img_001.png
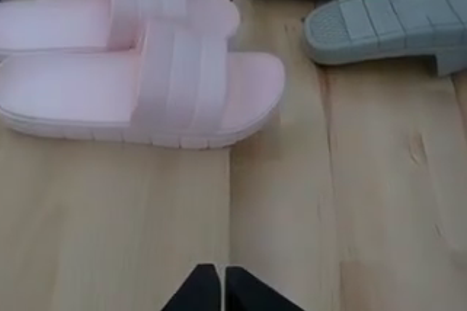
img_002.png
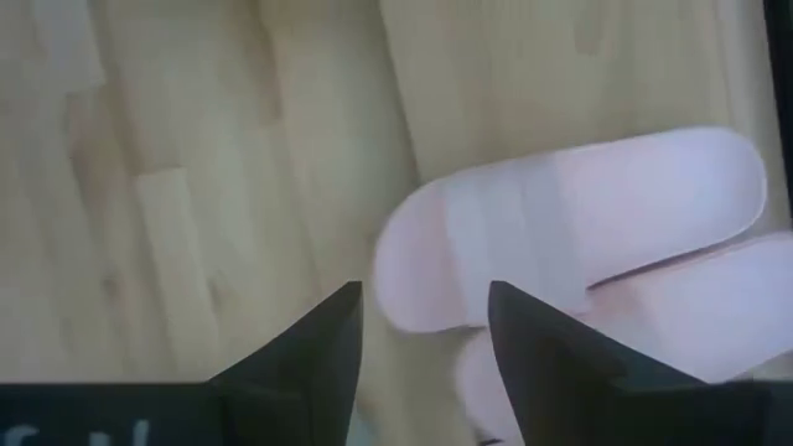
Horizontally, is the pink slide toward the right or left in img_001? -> left
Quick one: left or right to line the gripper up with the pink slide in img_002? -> right
